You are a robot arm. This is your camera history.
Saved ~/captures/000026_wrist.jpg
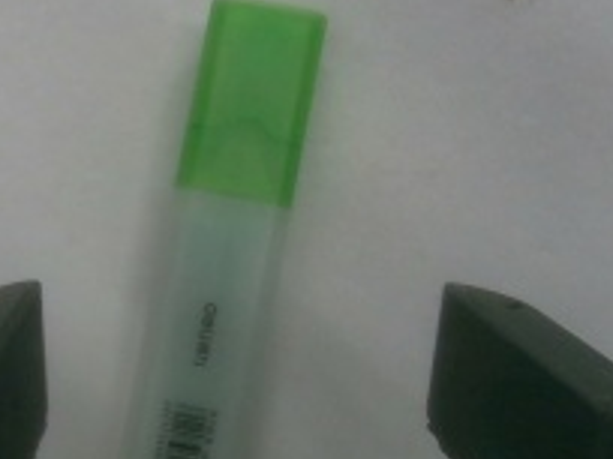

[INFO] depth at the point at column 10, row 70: 6in.
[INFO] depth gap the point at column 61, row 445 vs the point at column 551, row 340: 2in.
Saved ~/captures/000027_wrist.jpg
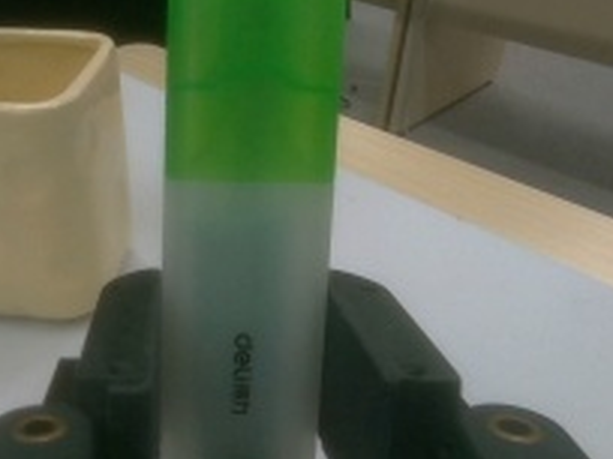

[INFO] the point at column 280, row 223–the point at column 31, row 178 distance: 8in.
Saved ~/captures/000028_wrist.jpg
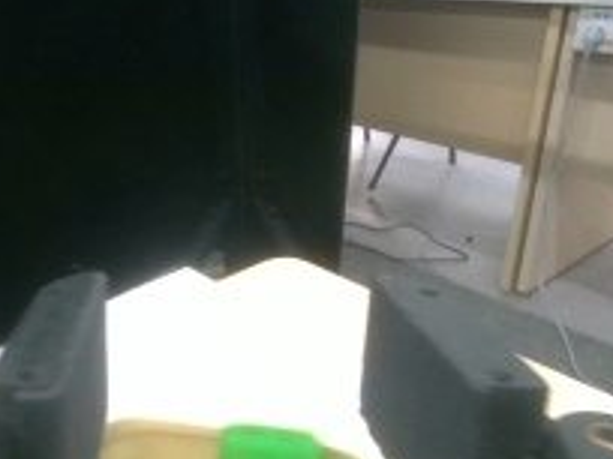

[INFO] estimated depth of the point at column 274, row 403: 14in.
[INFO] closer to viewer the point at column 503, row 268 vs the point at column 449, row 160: The point at column 503, row 268.
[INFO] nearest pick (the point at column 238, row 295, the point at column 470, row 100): The point at column 238, row 295.
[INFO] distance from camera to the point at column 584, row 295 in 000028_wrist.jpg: 70in.
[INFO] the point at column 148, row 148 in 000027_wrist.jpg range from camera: 17in.
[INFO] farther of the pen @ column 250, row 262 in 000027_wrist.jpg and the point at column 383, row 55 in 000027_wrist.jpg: The point at column 383, row 55 in 000027_wrist.jpg.
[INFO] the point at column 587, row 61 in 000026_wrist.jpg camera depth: 7in.
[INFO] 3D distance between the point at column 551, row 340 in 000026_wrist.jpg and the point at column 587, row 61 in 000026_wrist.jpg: 4in.
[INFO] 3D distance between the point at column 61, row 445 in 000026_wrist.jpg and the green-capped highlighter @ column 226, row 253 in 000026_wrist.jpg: 2in.
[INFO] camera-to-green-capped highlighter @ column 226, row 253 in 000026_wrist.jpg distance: 5in.
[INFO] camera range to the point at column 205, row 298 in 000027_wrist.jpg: 3in.
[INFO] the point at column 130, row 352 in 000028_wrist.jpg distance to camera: 15in.
